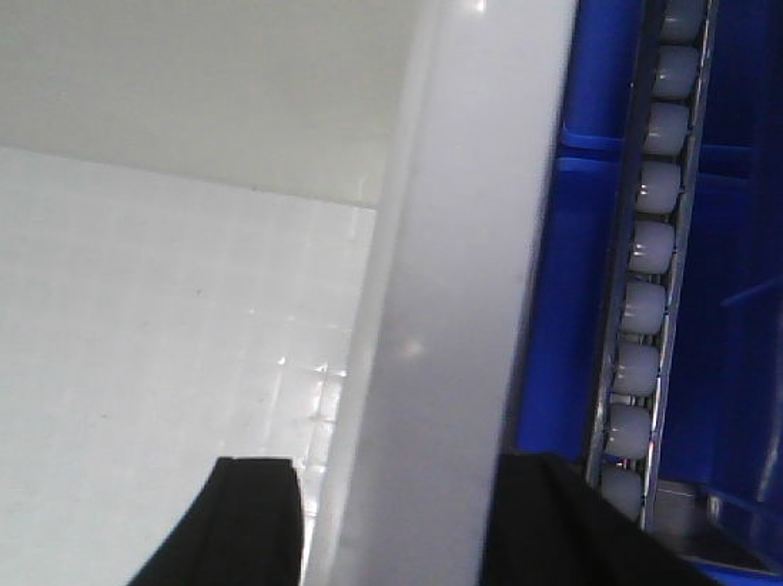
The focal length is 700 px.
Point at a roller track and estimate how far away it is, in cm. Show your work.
Location: (652, 257)
Endpoints: (610, 256), (683, 265)
Size in pixels = √((683 − 610)² + (265 − 256)²) = 74 px
Actual size ≈ 3.9 cm
Depth = focal length × actual size / size in pixels = 700 × 3.9 / 74 = 36.9 cm
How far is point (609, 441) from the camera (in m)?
0.362
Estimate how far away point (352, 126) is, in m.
0.246
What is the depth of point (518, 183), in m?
0.098
